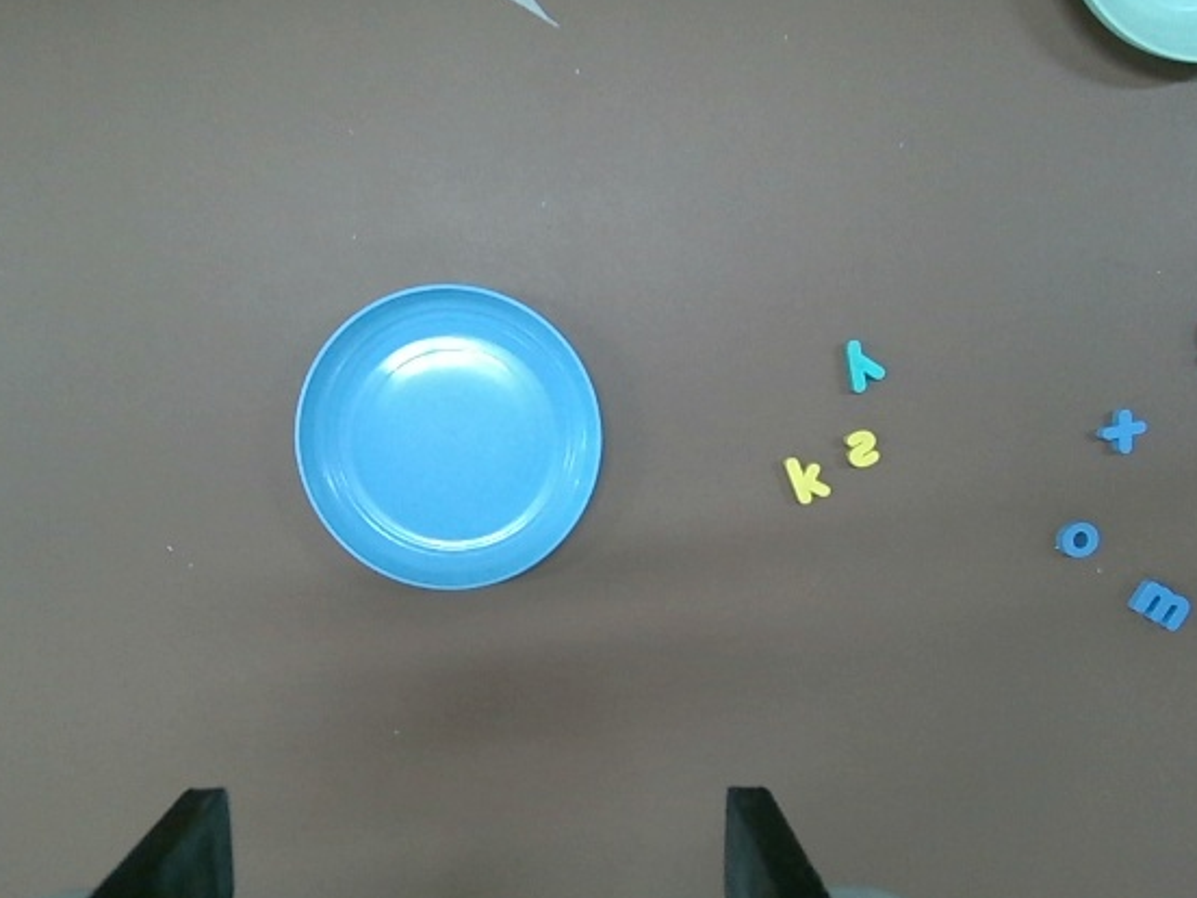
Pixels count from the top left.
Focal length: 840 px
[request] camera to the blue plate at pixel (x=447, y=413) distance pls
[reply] 55.9 centimetres.
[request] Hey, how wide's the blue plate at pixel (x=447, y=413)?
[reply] Approximately 19.7 centimetres.
